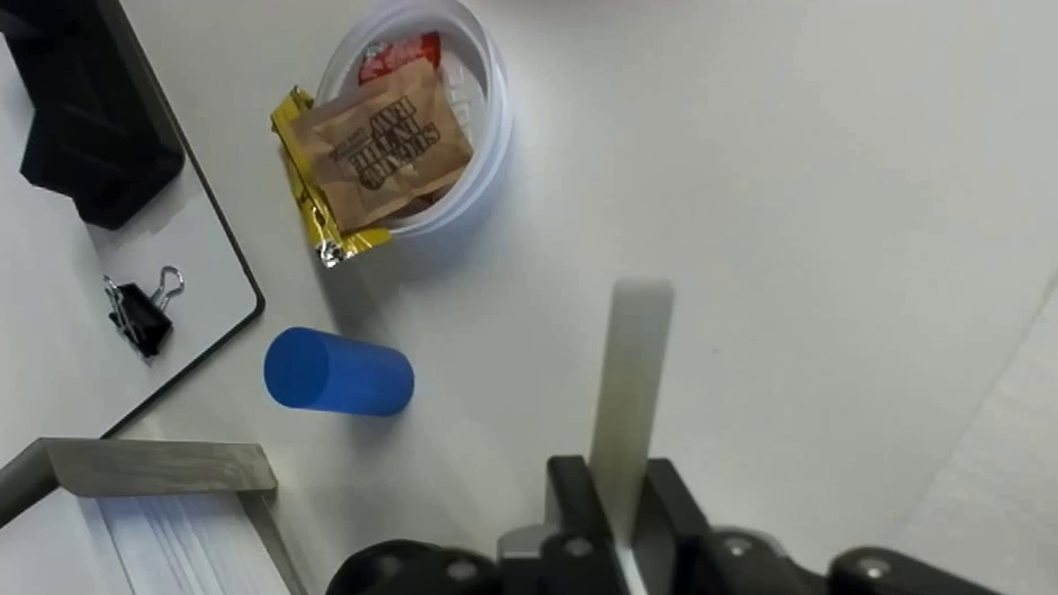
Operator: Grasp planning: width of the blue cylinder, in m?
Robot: I'd estimate 0.028 meters.
